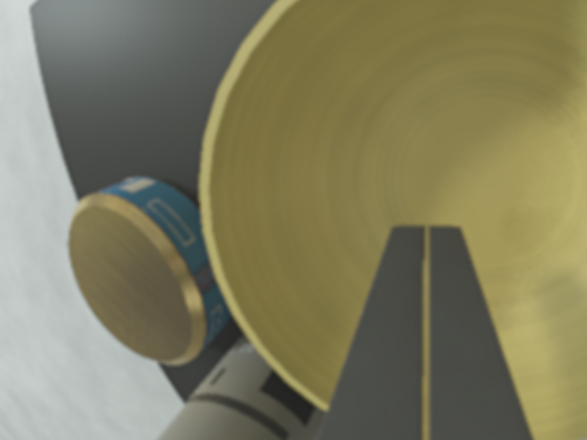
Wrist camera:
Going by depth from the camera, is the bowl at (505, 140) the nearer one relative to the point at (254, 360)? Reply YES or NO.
YES
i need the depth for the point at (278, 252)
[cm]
About 14.5 cm.
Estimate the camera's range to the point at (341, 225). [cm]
The point at (341, 225) sits about 15.5 cm away.
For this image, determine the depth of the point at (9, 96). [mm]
Somewhere near 246 mm.
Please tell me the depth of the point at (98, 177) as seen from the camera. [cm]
22.4 cm.
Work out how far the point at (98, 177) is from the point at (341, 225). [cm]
roughly 14.3 cm
